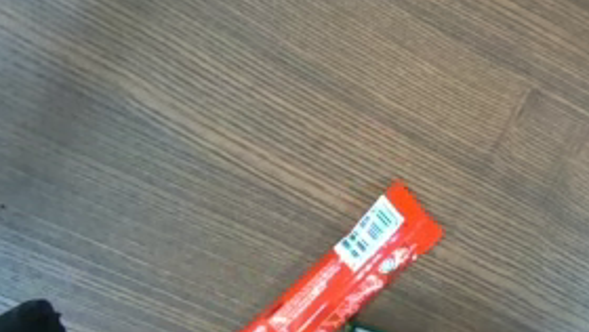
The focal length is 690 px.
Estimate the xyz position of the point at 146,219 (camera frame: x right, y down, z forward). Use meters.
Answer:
(-0.062, 0.022, 0.314)

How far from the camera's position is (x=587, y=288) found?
1.080 ft

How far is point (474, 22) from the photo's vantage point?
311 mm

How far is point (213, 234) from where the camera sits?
0.317 meters

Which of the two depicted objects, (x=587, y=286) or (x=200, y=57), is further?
(x=587, y=286)

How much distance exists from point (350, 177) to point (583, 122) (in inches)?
4.68

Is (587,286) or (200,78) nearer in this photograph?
(200,78)

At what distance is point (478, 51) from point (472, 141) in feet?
0.142

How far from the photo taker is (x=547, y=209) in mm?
323

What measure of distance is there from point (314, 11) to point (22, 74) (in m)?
0.126

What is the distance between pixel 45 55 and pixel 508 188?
0.215 m

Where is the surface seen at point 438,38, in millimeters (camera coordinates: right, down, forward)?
(68, -60, 311)

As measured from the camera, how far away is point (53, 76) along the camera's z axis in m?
0.306

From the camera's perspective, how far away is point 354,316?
0.324 m

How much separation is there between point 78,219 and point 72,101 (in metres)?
0.050

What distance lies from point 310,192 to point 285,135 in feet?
0.093

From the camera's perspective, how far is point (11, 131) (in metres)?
0.308

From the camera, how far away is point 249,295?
12.62 inches

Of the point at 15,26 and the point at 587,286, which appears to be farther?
the point at 587,286

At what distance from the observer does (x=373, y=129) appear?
0.315 m

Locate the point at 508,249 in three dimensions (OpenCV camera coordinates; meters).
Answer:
(0.104, 0.041, 0.325)
